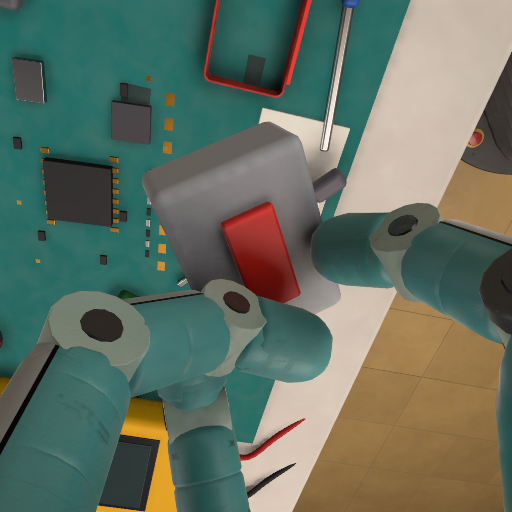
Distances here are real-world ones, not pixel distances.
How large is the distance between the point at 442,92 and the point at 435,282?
1.986 ft

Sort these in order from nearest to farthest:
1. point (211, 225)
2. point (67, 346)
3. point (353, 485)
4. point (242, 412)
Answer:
point (67, 346) → point (211, 225) → point (242, 412) → point (353, 485)

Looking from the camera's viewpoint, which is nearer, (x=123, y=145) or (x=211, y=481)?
(x=211, y=481)

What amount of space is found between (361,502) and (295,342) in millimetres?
2624

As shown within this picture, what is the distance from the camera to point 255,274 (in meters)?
0.125

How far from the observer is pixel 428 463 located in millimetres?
2224

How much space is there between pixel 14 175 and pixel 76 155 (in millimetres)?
96

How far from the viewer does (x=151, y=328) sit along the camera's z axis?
8.7 centimetres

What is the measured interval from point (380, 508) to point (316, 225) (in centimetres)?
268.7

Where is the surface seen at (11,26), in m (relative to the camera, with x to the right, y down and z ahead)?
(-0.290, -0.272, 0.567)

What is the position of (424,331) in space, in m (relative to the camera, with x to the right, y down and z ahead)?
(0.635, 0.285, 1.805)

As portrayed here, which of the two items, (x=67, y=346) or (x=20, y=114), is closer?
(x=67, y=346)

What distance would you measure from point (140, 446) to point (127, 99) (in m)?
0.607

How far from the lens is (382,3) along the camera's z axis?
558 mm

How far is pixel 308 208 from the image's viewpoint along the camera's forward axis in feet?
0.411

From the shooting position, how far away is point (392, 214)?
4.33 inches

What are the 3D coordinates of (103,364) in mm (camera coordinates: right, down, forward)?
(-24, 17, 75)

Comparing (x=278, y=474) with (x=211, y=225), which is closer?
(x=211, y=225)

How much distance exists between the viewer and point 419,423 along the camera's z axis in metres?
2.077

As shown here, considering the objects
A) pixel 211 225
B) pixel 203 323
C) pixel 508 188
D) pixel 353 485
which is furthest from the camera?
pixel 353 485

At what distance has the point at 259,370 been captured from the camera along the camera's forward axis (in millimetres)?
111

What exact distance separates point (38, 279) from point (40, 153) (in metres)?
0.213

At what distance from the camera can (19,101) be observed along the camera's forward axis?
61.3cm
